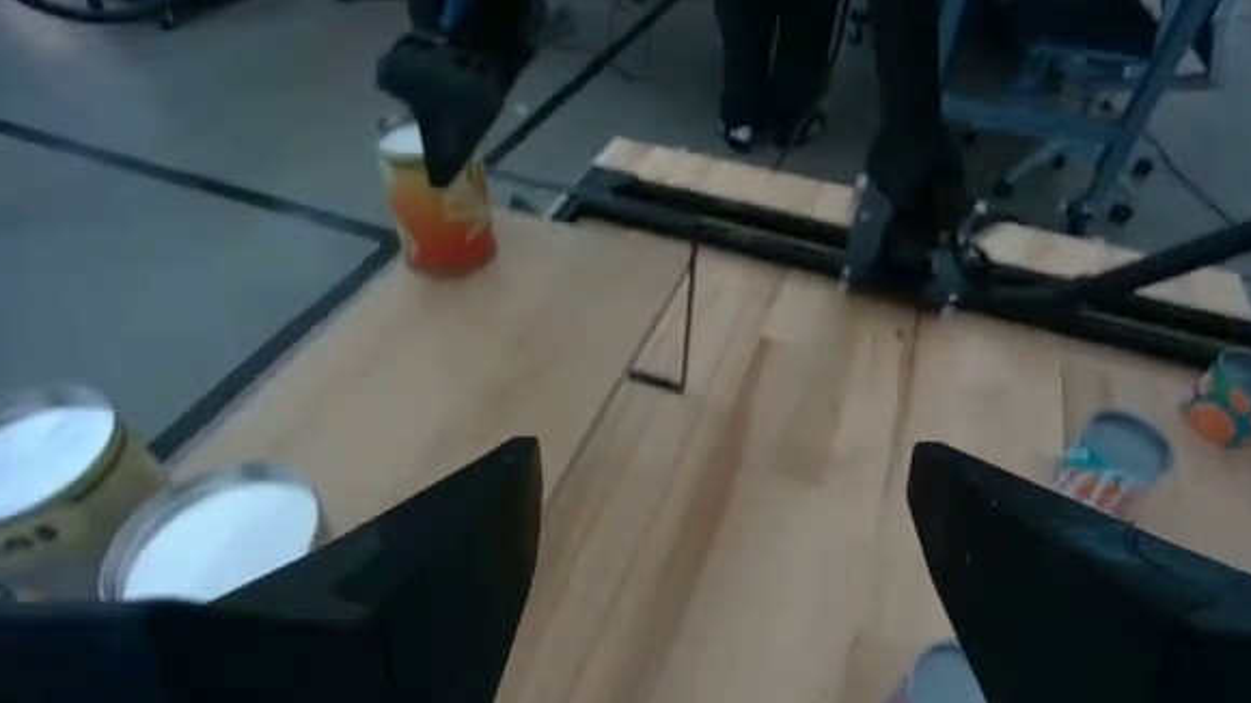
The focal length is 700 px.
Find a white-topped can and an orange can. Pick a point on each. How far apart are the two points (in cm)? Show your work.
White-topped can: pixel (229, 525), depth ≈ 24.6 cm
Orange can: pixel (441, 212), depth ≈ 46.9 cm
Gap in the image plane ≈ 15.7 cm
Depth gap = 46.9 - 24.6 = 22.3 cm
Straight-line distance = √(gap in the image plane² + depth gap²) = √(15.7² + 22.3²) = 27.3 cm
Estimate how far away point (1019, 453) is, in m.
0.595
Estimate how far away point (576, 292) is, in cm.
49.1
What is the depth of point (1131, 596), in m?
0.064
